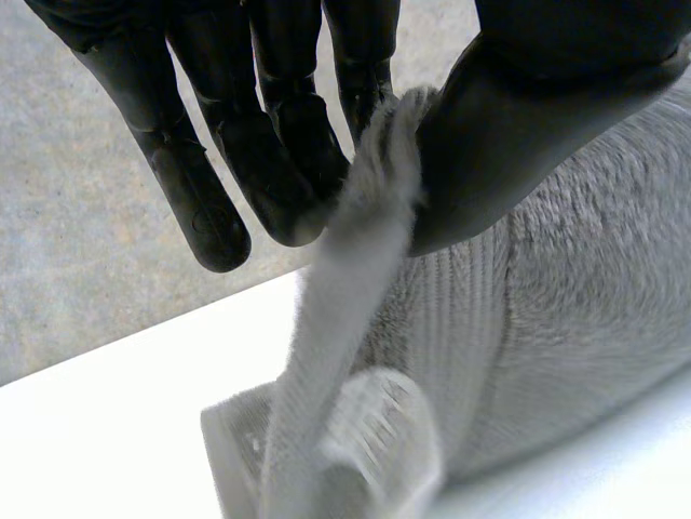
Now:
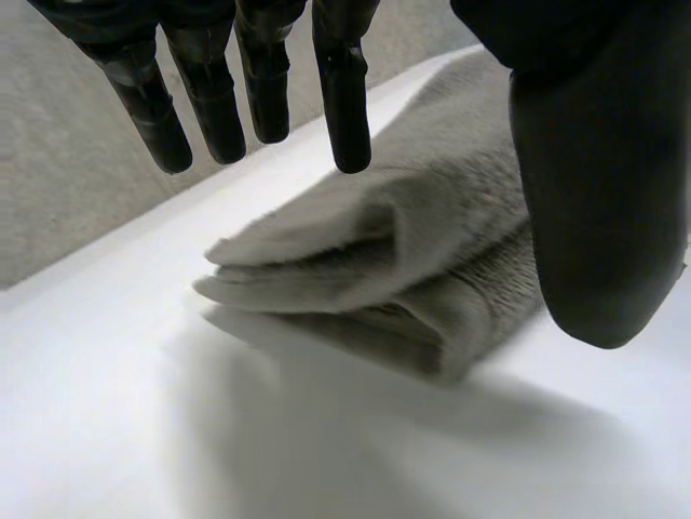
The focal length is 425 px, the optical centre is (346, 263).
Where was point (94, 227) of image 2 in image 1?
[272, 269]
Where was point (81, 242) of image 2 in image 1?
[260, 279]
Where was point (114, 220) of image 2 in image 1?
[288, 265]
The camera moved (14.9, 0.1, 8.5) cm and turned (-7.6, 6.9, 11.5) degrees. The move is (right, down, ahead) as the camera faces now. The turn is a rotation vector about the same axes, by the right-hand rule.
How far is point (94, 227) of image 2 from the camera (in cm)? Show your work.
Same point in image 1: (272, 269)
Lens distortion: small
With the camera's turn undone = (272, 269) rotated by (7.6, -6.9, -11.5) degrees = (215, 233)
Parallax in x = 215 - 94 = 121 px
Pixels from centre = 215 - 346 = -131 px
Depth = (focal length * move right - pixels from centre * move ahead) / parallax = (425 * 14.9 - (-131) * 8.5) / 121 = (6332.5 - (-1113.5)) / 121 = 7446 / 121 = 61.5 cm
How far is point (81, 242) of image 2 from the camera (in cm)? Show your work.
Same point in image 1: (260, 279)
Lens distortion: small
With the camera's turn undone = (260, 279) rotated by (7.6, -6.9, -11.5) degrees = (205, 245)
Parallax in x = 205 - 81 = 124 px
Pixels from centre = 205 - 346 = -141 px
Depth = (focal length * move right - pixels from centre * move ahead) / parallax = (425 * 14.9 - (-141) * 8.5) / 124 = (6332.5 - (-1198.5)) / 124 = 7531 / 124 = 60.7 cm
